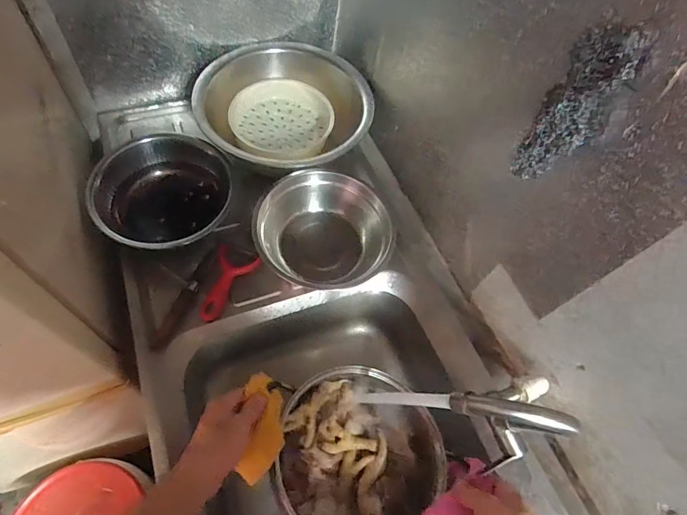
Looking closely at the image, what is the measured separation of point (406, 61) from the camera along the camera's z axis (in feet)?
2.267

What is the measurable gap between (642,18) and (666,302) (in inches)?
9.84

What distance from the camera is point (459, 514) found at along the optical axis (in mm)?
491

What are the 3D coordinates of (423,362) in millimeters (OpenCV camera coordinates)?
(160, 214, 845)

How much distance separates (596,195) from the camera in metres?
0.444

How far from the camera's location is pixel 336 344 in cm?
82.1

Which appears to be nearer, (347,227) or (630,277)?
(630,277)

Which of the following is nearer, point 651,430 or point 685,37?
point 685,37

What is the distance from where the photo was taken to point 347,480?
1.900 feet

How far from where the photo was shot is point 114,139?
0.811 meters

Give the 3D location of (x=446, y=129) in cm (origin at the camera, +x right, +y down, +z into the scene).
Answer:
(15.6, -19.9, 64.6)

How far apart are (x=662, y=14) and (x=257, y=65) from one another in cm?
67.5

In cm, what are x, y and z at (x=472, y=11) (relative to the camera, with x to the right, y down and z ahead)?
(16.1, -31.2, 53.1)

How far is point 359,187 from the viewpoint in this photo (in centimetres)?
68.5

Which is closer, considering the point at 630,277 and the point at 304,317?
the point at 630,277

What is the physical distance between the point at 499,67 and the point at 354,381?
1.553 feet

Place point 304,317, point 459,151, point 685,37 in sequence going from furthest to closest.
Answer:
point 304,317, point 459,151, point 685,37

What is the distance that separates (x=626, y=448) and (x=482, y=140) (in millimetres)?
412

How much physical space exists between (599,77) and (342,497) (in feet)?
1.910

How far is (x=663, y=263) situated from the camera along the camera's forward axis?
40.1 centimetres

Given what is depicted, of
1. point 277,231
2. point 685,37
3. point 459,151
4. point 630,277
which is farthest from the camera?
point 277,231

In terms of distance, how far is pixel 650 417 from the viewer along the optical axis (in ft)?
1.514

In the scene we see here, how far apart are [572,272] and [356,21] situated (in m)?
0.639
